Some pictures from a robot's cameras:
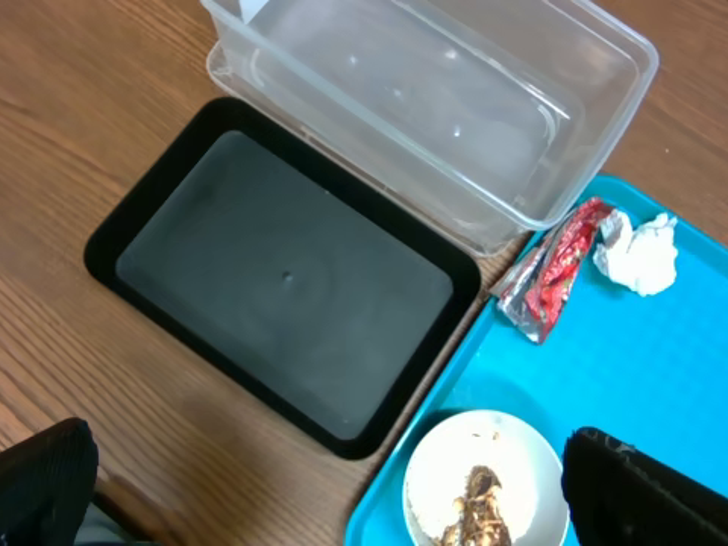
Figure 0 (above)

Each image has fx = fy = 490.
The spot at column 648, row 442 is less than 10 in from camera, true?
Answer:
No.
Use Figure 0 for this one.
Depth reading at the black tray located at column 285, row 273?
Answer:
About 16.2 in.
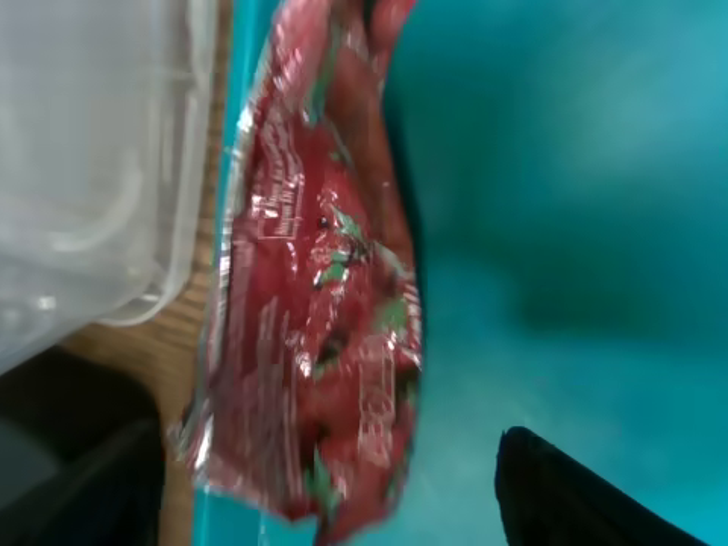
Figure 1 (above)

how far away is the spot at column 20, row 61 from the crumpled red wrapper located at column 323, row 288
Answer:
About 4.7 in.
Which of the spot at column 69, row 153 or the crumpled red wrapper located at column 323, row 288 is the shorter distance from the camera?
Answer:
The crumpled red wrapper located at column 323, row 288.
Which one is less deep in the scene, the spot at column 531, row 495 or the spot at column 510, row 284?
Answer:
The spot at column 531, row 495.
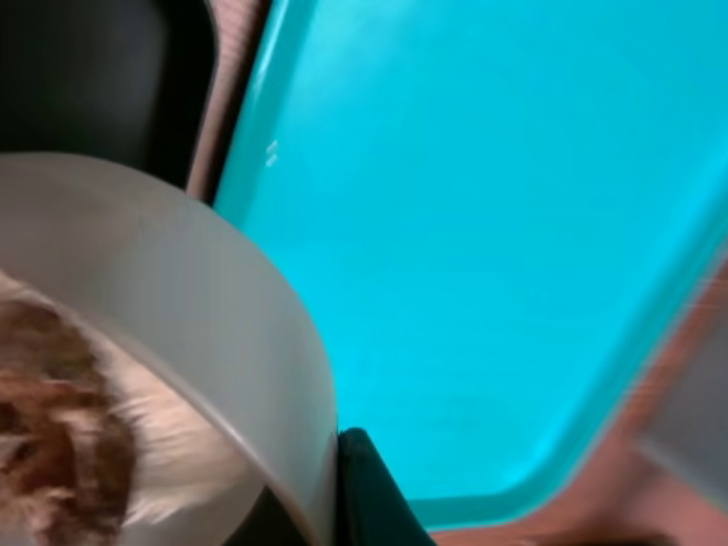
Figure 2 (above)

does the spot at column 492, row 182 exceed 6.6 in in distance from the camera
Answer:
Yes.
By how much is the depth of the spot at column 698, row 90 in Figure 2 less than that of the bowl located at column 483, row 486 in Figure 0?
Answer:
4.5 in.
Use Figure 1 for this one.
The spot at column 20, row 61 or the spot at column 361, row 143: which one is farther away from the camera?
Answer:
The spot at column 20, row 61.
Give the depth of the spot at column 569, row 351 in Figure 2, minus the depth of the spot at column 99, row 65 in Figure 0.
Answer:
-4.1 in.
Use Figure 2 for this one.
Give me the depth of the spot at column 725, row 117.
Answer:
About 11.1 in.
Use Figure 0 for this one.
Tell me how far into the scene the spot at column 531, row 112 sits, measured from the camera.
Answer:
About 18.6 in.
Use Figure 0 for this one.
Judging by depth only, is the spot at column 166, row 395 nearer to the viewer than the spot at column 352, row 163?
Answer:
Yes.
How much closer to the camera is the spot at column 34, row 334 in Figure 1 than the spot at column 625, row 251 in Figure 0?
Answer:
10.3 in.
